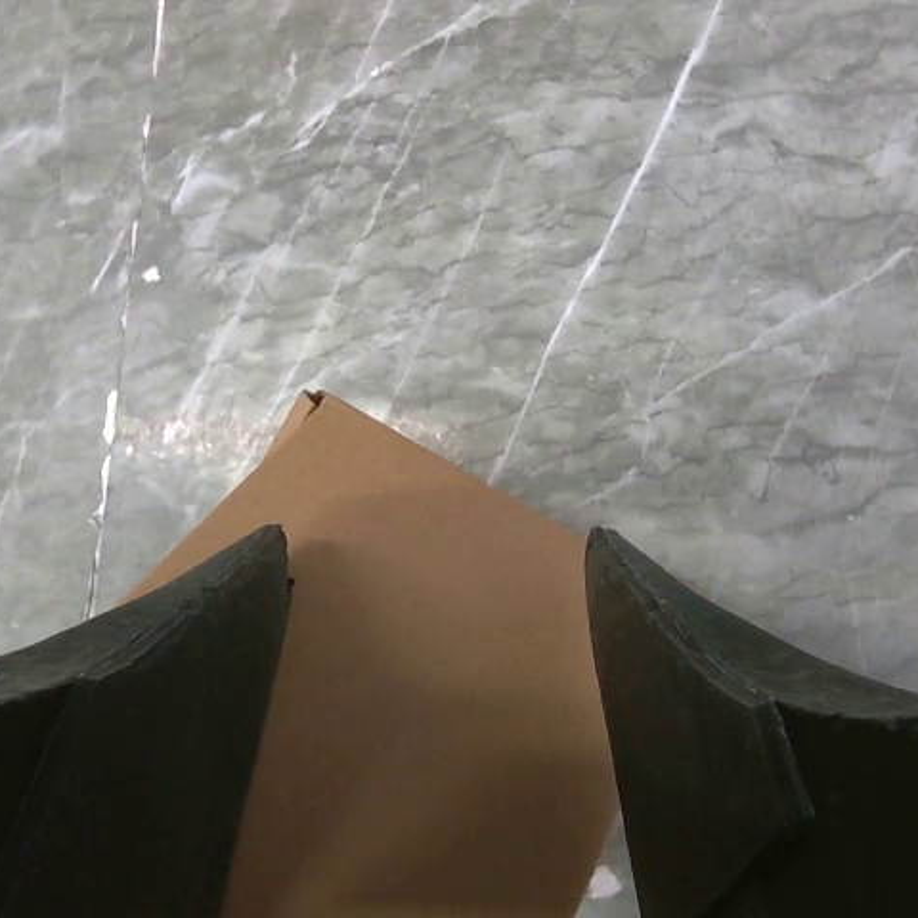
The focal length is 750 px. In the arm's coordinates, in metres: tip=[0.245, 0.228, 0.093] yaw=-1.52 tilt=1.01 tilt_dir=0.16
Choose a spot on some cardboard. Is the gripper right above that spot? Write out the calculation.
Cardboard: at (433, 779)
Spot straight below the gripper: (442, 548)
Error right in the picture ≈ 0.000 m
Error up in the picture ≈ -0.043 m
Picture right, in the arm's axes = (cos(yaw), sin(yaw)) = (cos(-1.52), sin(-1.52)) = (0.051, -0.999)
Picture up, in the arm's axes = (-sin(yaw), cos(yaw)) = (0.999, 0.051)
Move = error right * picture right + error up * picture up = 0.000 * (0.051, -0.999) + (-0.043) * (0.999, 0.051) = (-0.043, -0.002) m
New position = tip + move = (0.245, 0.228) + (-0.043, -0.002) = (0.202, 0.226) m
Distance to move = sqrt((-0.043)^2 + (-0.002)^2) = 0.043 m
Lined up (within 0.02 m)? 0.043 >= 0.02, so no
